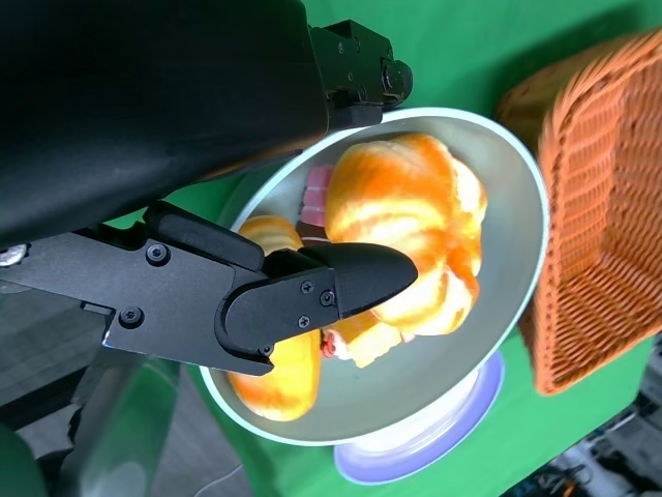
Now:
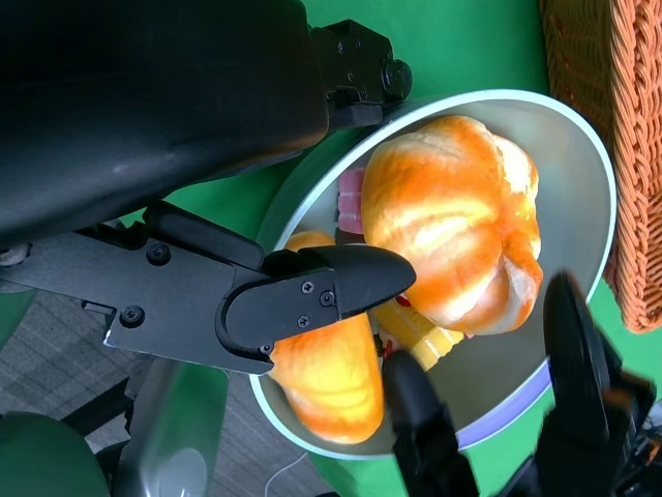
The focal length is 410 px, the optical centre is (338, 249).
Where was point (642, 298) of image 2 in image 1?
[551, 366]
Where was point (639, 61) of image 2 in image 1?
[556, 191]
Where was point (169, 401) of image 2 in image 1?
[117, 413]
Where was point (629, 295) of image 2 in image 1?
[540, 364]
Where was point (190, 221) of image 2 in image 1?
on the gripper
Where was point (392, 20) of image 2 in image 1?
hidden
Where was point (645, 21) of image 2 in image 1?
[561, 165]
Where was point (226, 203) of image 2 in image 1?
hidden
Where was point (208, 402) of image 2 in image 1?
[154, 415]
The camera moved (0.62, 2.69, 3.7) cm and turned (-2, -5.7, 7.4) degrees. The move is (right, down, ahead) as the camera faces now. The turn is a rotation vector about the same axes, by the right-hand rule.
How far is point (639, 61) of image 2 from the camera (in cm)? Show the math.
In image 1: (556, 191)
Lens distortion: small
Without the rotation = (556, 191) rotated by (2, 5.7, -7.4) degrees = (602, 140)
Disparity in y = 140 − 61 = 79 px
Pixels from centre = 140 − 249 = -109 px
Depth = (focal length × move down − pixels from centre × move ahead) / disparity = (410 × 2.69 − (-109) × 3.7) / 79 = (1102.9 − (-403.3)) / 79 = 1506.2 / 79 = 19.1 cm
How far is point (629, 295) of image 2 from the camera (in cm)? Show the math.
In image 1: (540, 364)
Lens distortion: small
Without the rotation = (540, 364) rotated by (2, 5.7, -7.4) degrees = (605, 324)
Disparity in y = 324 − 295 = 29 px
Pixels from centre = 324 − 249 = 75 px
Depth = (focal length × move down − pixels from centre × move ahead) / disparity = (410 × 2.69 − 75 × 3.7) / 29 = (1102.9 − 277.5) / 29 = 825.4 / 29 = 28.5 cm
